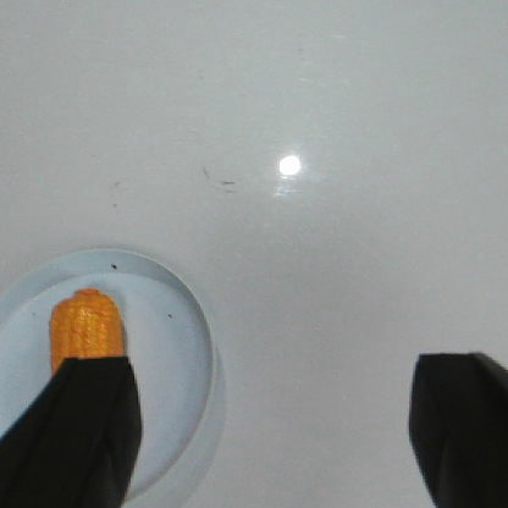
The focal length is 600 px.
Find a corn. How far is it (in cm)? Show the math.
Pixel: (86, 326)
Edge pixels: (50, 335), (120, 317)
Size in the image = √((120 − 50)² + (335 − 317)²) = 72 px
Physical size ≈ 4.6 cm
Distance from the camera = focal length × physical size ÷ size in the image = 600 × 4.6 ÷ 72 = 38.3 cm
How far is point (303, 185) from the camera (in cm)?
46.3
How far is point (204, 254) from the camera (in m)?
0.453
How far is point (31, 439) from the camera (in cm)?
8.8
